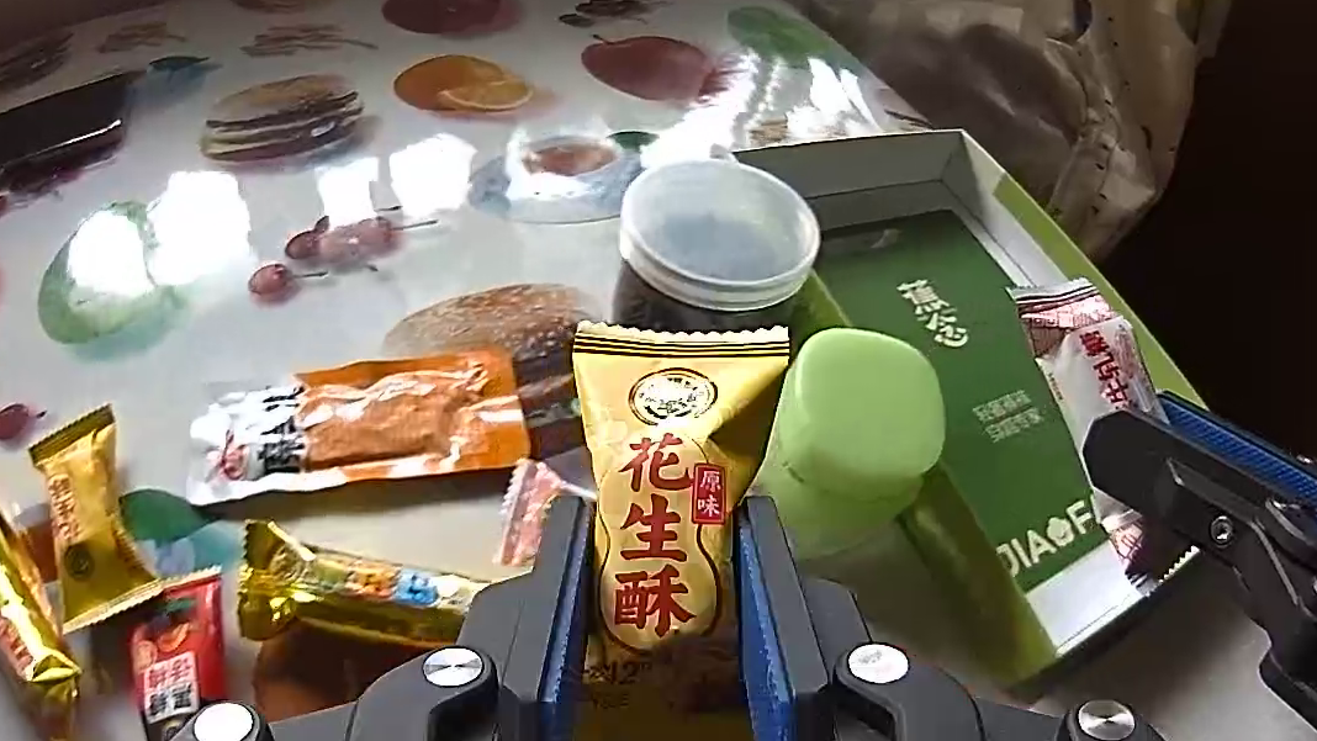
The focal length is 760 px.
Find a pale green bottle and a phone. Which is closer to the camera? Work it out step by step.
Pale green bottle: at (861, 422), depth ~ 20.7 cm
Phone: at (67, 126), depth ~ 32.8 cm
Compare the depths: 20.7 < 32.8
Closer to the camera: pale green bottle
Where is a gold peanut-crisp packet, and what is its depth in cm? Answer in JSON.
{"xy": [676, 411], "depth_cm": 12.2}
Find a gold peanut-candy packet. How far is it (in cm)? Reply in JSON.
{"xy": [292, 582], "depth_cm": 19.0}
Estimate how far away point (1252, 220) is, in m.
0.72
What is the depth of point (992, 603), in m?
0.22
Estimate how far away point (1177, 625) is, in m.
0.23
